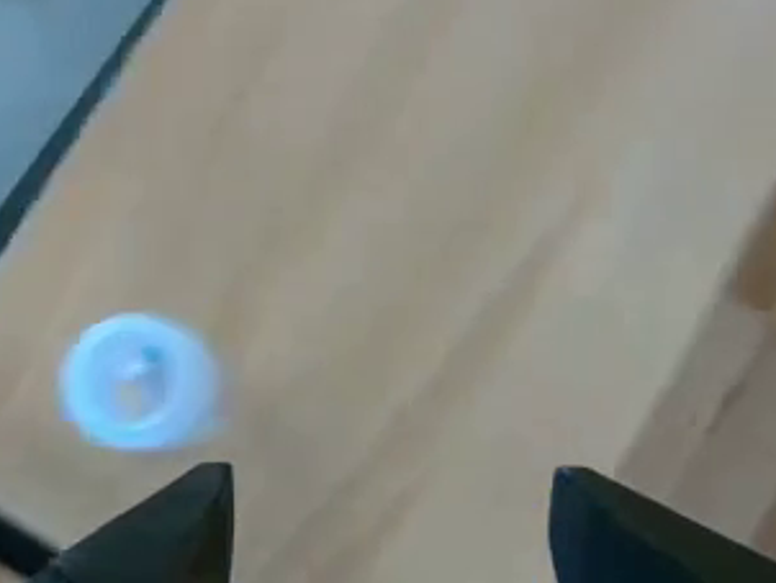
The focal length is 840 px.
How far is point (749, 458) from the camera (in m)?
0.390
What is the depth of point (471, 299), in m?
0.253
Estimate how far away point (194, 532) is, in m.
0.082
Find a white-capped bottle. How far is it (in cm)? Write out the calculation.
Location: (140, 381)
Endpoints: (138, 314), (138, 450)
Size in the image = 450 - 314 = 136 px
True size ≈ 3.3 cm
Distance = focal length · true size / size in the image = 840 · 3.3 / 136 = 20.4 cm
